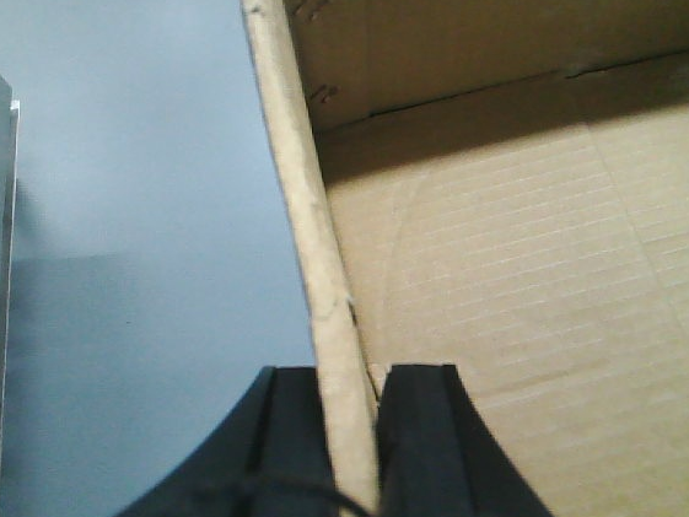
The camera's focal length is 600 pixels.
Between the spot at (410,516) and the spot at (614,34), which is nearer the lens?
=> Depth-wise, of the spot at (614,34) and the spot at (410,516), the nearer is the spot at (410,516).
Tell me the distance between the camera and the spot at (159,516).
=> By my estimate, the spot at (159,516) is 68 mm from the camera.
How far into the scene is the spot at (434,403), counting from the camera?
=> From the lens, the spot at (434,403) is about 93 mm away.
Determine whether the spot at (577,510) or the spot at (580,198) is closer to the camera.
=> Of the spot at (577,510) and the spot at (580,198), the camera is closer to the spot at (577,510).
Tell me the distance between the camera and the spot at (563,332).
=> The distance from the camera to the spot at (563,332) comes out to 279 mm.
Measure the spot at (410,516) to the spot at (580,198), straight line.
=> From the spot at (410,516) to the spot at (580,198) it is 263 mm.
